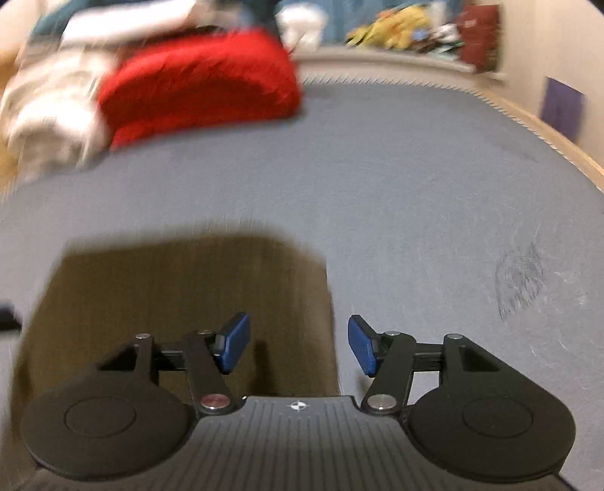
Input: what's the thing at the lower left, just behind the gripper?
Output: It looks like a piece of brown or olive fabric, possibly folded.
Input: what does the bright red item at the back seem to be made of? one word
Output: Fabric
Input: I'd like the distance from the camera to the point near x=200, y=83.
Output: 563 mm.
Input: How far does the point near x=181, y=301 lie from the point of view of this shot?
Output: 195 mm.
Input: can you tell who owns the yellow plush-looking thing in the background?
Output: No, the photo doesn't show who it belongs to.
